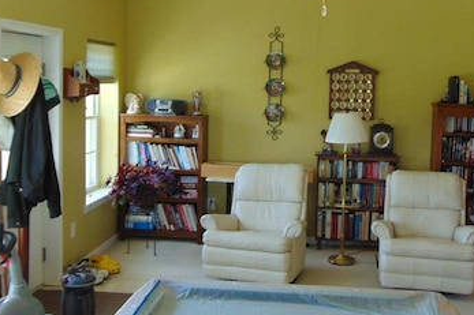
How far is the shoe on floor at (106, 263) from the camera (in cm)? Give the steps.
Edge pixels: (90, 256), (120, 269)
Physical size ≈ 29.4 cm
Apparent size = √((120 − 90)² + (269 − 256)²) = 33 px
Focal length ≈ 620 px
Depth = focal length × physical size ÷ apparent size = 620 × 29.4 ÷ 33 = 552.4 cm
